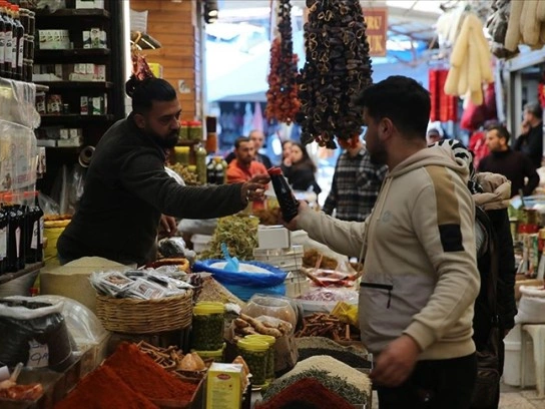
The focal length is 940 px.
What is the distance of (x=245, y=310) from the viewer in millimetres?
4405

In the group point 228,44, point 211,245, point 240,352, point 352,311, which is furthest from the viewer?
point 228,44

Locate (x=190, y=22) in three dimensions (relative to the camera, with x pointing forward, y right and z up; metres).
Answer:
(10.89, -0.95, 2.12)

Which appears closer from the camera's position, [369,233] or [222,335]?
[369,233]

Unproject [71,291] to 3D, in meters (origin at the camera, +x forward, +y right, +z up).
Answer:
(4.14, -0.89, -0.38)

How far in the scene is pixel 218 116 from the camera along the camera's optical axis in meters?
20.3

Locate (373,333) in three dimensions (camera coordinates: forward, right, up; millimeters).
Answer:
(3110, 334, -428)

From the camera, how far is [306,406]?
335 centimetres

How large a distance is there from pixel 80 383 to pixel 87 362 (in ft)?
1.19

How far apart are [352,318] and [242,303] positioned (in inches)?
26.2

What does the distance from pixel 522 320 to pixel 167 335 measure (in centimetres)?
403

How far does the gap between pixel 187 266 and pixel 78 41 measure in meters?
2.46

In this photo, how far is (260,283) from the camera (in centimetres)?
505

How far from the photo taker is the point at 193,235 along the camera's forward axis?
792 cm

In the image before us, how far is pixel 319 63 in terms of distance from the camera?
569 centimetres

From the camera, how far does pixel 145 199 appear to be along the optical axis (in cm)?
427

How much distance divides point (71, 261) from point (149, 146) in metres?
0.71

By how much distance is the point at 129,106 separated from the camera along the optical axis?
701 centimetres

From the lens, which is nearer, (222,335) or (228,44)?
(222,335)

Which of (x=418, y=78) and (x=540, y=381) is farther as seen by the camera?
(x=418, y=78)

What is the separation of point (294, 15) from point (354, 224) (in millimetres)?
11084

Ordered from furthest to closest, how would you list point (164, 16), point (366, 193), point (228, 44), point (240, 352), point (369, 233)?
point (228, 44) > point (164, 16) > point (366, 193) > point (240, 352) > point (369, 233)

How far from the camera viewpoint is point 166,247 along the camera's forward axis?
5804 mm
